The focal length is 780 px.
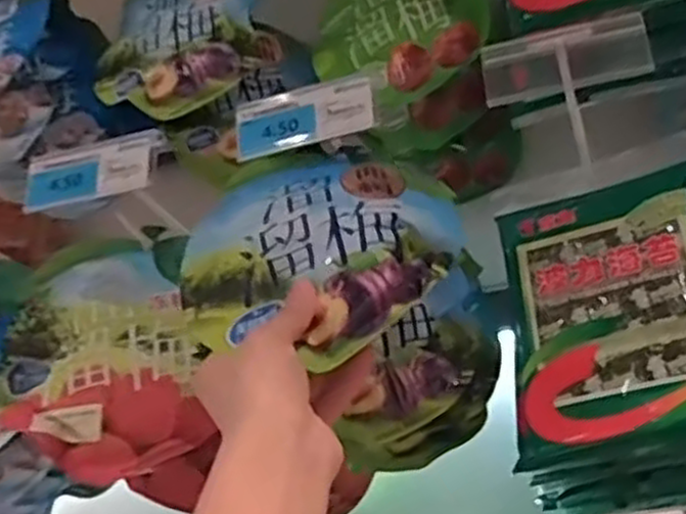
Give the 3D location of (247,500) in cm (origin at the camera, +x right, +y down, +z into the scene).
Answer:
(-3.1, 8.3, 27.1)

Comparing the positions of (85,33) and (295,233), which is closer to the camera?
(295,233)

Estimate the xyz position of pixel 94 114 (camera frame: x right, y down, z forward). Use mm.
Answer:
(-231, -134, 797)

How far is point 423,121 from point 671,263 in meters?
0.32

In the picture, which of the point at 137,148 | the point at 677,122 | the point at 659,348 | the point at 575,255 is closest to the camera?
the point at 659,348

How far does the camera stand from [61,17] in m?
0.79

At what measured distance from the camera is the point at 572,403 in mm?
454

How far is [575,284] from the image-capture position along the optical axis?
0.49 meters

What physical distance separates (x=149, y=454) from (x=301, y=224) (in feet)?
0.64

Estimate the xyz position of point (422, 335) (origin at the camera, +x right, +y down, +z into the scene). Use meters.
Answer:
(0.056, 0.054, 0.533)

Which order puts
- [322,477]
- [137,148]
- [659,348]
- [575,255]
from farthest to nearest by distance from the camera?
[137,148]
[575,255]
[659,348]
[322,477]

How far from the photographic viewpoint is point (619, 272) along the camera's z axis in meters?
0.48

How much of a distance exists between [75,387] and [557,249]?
334 millimetres

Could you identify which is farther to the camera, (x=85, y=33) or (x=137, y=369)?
(x=85, y=33)

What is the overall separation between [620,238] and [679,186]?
5.3 centimetres

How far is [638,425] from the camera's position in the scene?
433 millimetres

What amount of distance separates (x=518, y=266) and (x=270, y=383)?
0.785 feet

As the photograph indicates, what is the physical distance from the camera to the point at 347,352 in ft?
1.30

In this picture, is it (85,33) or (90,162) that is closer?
(90,162)

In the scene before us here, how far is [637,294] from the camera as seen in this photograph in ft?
1.54

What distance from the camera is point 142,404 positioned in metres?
0.54

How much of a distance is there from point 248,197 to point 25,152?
352mm

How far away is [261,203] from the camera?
0.48 m
